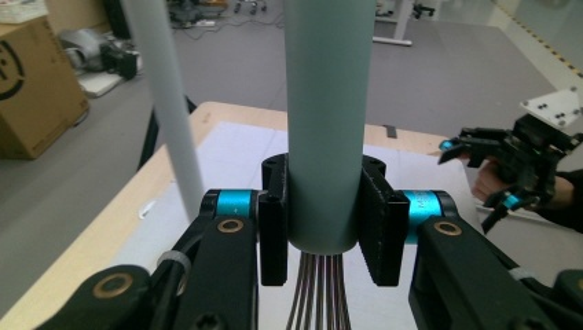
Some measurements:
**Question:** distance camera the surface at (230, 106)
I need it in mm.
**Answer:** Approx. 740 mm

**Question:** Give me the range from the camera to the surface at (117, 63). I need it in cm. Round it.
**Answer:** Approx. 208 cm

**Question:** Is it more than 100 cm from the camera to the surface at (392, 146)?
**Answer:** No

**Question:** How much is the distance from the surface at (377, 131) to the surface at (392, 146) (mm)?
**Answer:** Approx. 60 mm

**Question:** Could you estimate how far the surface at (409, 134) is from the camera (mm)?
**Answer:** Approx. 671 mm

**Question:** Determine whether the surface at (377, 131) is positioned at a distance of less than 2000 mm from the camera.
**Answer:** Yes

